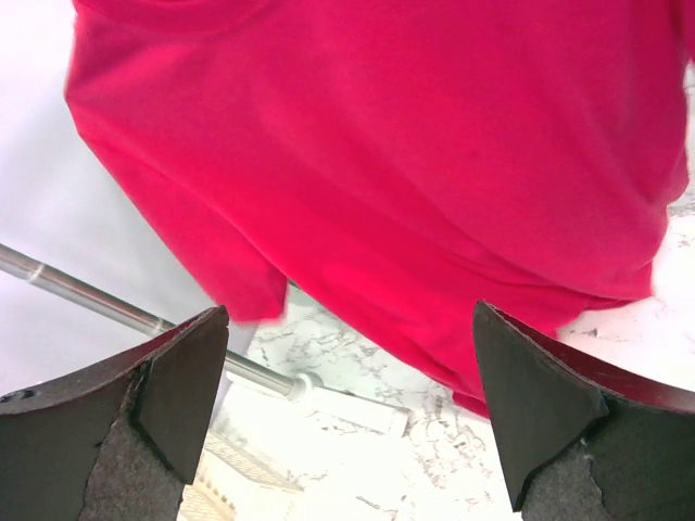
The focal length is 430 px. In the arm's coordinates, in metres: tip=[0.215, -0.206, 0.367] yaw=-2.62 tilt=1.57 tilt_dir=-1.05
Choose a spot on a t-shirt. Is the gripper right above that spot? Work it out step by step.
T-shirt: at (380, 164)
Going straight down, the gripper lands at: (607, 488)
Error right in the image: about -0.022 m
Error up in the image: about 0.163 m
Image right, in the arm's axes = (cos(yaw), sin(yaw)) = (cos(-2.62), sin(-2.62)) = (-0.867, -0.498)
Image up, in the arm's axes = (-sin(yaw), cos(yaw)) = (0.498, -0.867)
Move = error right * image right + error up * image up = -0.022 * (-0.867, -0.498) + 0.163 * (0.498, -0.867) = (0.100, -0.130) m
Goal = tip + move = (0.215, -0.206) + (0.100, -0.130) = (0.315, -0.336) m
Length of the move = sqrt(0.100^2 + (-0.130)^2) = 0.164 m
Lined up (within 0.02 m)? 0.164 >= 0.02, so no
